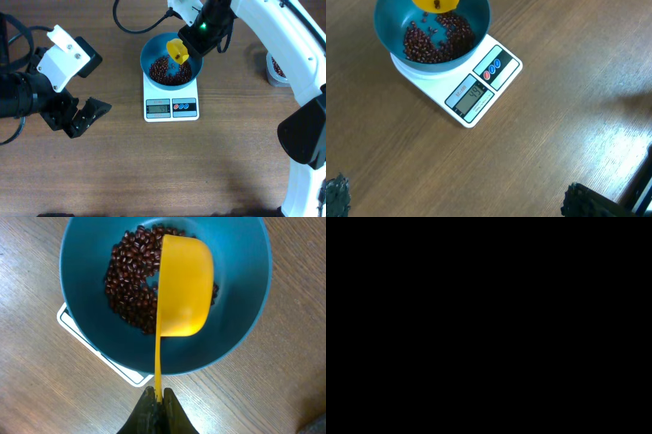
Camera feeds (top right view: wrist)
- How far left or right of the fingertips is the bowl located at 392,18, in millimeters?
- left by 109 millimeters
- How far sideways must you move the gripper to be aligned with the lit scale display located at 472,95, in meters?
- right by 0.020 meters
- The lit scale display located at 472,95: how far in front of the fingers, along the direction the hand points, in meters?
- 0.291 meters
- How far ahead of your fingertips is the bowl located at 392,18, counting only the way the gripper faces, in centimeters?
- 32.9 centimeters
